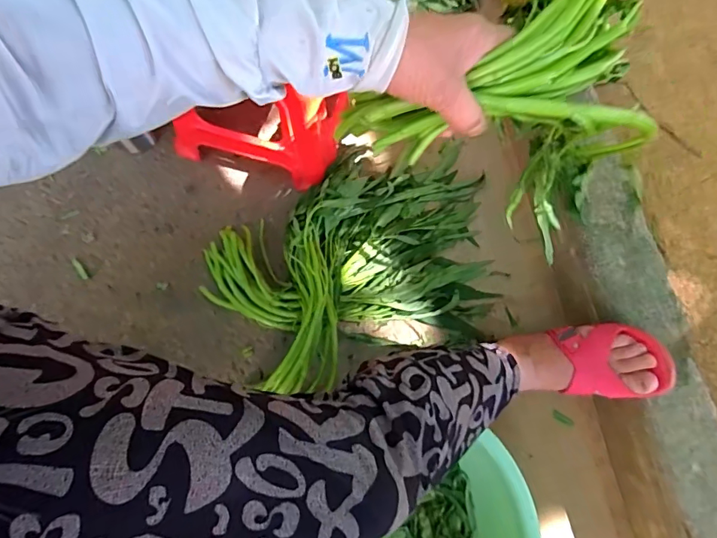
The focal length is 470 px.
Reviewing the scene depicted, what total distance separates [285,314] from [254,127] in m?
0.360

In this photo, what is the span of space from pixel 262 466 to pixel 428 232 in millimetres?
535

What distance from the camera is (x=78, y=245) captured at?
762 mm

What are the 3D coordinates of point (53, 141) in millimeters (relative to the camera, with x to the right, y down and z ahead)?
(-171, -71, 264)

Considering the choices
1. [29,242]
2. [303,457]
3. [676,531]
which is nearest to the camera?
[303,457]

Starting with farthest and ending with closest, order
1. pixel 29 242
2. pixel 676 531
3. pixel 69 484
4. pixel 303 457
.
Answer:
pixel 29 242 > pixel 676 531 > pixel 303 457 > pixel 69 484

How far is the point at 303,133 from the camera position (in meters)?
0.689

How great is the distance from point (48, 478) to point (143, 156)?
0.654 meters

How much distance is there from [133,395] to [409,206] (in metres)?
0.569

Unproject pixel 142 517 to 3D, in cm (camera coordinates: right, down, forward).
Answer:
(-13.1, 15.0, 28.6)

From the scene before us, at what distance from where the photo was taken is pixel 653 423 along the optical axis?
57.9 cm

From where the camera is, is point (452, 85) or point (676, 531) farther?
point (676, 531)

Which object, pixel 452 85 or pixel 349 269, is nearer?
pixel 452 85

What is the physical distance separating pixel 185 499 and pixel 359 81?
28.9 centimetres

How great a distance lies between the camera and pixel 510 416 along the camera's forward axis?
71.3cm

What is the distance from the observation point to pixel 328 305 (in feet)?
2.243

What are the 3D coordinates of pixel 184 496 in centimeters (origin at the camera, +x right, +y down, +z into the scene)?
(-10.8, 14.2, 29.4)

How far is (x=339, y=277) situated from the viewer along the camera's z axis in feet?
2.368

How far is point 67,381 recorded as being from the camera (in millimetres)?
310

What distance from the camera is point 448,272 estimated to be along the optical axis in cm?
75.9

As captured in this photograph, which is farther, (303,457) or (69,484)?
(303,457)

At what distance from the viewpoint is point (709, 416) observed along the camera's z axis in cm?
57.3

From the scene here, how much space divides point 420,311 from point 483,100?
43.7 cm
